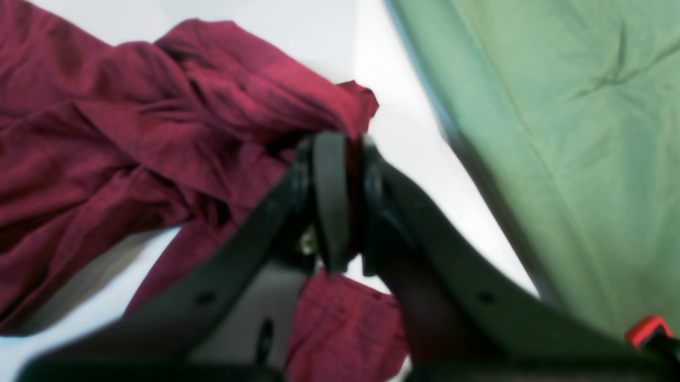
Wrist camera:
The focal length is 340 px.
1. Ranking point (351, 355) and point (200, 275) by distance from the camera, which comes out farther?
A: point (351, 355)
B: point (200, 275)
A
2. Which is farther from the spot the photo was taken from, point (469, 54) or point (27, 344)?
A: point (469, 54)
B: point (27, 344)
A
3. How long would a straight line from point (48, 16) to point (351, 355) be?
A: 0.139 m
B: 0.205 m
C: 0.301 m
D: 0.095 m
C
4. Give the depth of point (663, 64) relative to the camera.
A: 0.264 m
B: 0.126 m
A
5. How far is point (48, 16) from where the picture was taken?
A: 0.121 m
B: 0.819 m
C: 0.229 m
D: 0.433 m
C
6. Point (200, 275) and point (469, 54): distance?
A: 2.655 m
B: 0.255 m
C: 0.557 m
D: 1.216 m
B
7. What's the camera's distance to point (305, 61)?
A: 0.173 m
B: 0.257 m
B
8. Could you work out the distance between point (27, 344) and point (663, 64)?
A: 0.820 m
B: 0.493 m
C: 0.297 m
B
